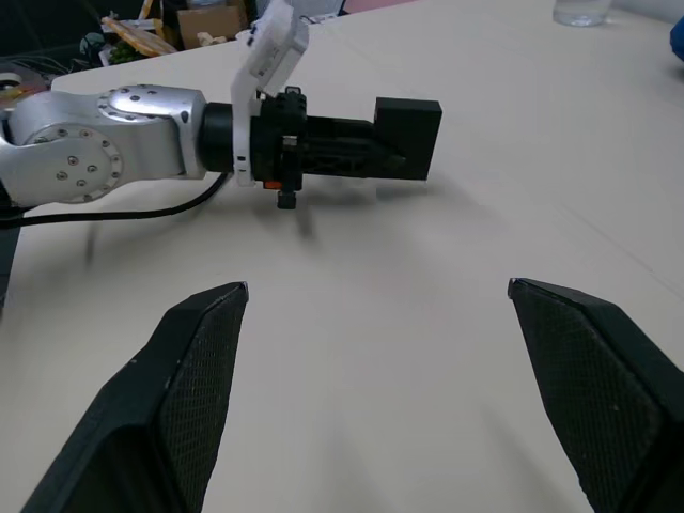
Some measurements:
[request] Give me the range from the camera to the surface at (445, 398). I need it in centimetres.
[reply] 20.8 cm
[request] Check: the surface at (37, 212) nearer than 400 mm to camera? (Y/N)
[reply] Y
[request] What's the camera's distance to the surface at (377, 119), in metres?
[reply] 0.282 m
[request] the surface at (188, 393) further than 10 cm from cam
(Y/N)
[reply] N
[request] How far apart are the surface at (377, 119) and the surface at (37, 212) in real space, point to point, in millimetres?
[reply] 263 mm
